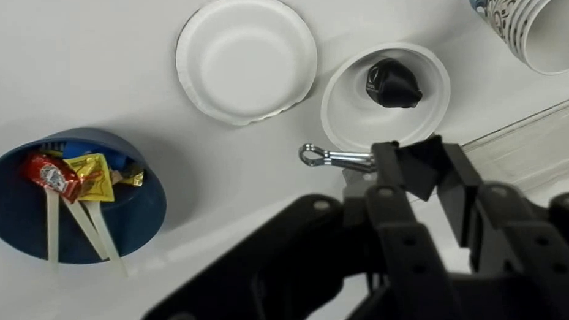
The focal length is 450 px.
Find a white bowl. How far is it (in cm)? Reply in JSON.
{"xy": [348, 120], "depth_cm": 55.4}
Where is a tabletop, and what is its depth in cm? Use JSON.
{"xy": [96, 17], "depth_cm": 44.1}
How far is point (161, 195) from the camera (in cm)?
50.2
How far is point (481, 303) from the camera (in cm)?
8.8
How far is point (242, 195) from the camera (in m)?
0.60
